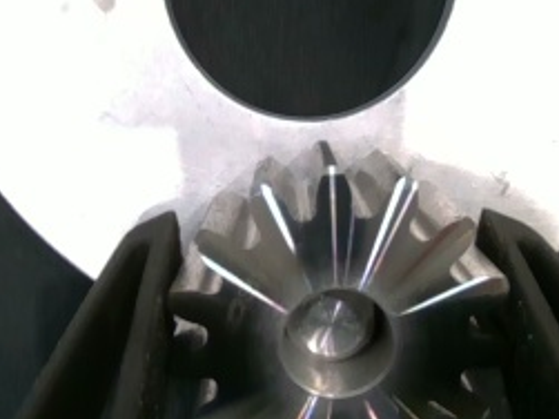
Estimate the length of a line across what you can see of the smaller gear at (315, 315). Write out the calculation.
True size ~ 4.7 cm
Edge pixels: (175, 287), (493, 351)
Size in the image = sqrt((493 - 175)**2 + (351 - 287)**2) = 324 px
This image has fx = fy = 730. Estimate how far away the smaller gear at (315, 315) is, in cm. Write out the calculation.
Depth = focal length * true size / size in the image = 730 * 4.7 / 324 = 10.6 cm
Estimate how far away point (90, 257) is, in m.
0.135
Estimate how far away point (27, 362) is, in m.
0.152
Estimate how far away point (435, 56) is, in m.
0.124
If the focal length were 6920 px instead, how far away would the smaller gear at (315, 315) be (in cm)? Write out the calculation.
Depth = focal length * true size / size in the image = 6920 * 4.7 / 324 = 100.4 cm
